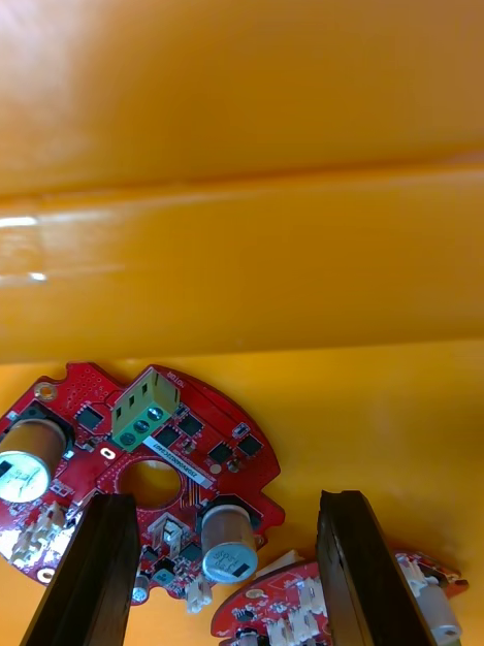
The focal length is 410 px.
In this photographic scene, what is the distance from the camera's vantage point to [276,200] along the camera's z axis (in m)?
0.096

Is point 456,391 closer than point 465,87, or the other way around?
point 465,87

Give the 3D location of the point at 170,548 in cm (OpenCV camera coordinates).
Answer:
(-2.3, 7.4, 13.3)

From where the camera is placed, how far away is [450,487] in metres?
0.134

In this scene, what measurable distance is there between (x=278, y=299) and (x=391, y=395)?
4.4 centimetres

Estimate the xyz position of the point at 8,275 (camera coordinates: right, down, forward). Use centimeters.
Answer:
(-5.8, -1.2, 9.9)

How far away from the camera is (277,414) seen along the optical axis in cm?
11.9

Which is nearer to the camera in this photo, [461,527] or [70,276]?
[70,276]

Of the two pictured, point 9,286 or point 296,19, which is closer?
point 296,19

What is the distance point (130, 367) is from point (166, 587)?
84 millimetres

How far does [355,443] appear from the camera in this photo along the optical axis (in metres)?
0.124

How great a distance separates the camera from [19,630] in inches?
6.71

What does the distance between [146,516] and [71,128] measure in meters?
0.113

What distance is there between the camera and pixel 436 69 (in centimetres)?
8.6

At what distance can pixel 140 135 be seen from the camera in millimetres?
91

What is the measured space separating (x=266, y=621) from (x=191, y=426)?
0.287 ft

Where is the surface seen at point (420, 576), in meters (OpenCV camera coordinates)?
(0.060, 0.086, 0.139)

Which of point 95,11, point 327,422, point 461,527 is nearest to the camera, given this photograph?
point 95,11

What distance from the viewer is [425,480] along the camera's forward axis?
0.433ft

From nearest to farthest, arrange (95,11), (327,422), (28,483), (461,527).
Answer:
1. (95,11)
2. (28,483)
3. (327,422)
4. (461,527)

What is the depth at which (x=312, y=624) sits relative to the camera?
141 millimetres

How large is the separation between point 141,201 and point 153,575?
0.122 meters

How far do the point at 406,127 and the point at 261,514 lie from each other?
0.119 meters
